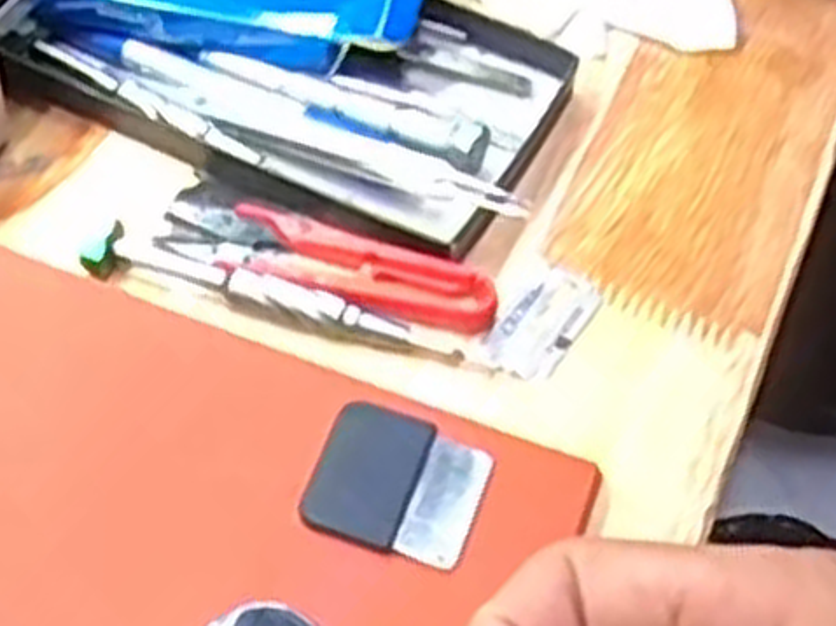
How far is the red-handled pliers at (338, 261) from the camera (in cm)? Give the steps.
Edge pixels: (230, 218), (498, 301)
Actual span across the view ≈ 8.3 cm
Apparent span = √((498 − 230)² + (301 − 218)²) = 281 px
Focal length ≈ 1370 px
Distance = focal length × actual span ÷ apparent span = 1370 × 8.3 ÷ 281 = 40.5 cm
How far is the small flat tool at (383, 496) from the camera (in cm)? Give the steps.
Edge pixels: (318, 459), (476, 516)
Actual span across the view ≈ 4.4 cm
Apparent span = √((476 − 318)² + (516 − 459)²) = 168 px
Distance = focal length × actual span ÷ apparent span = 1370 × 4.4 ÷ 168 = 35.9 cm
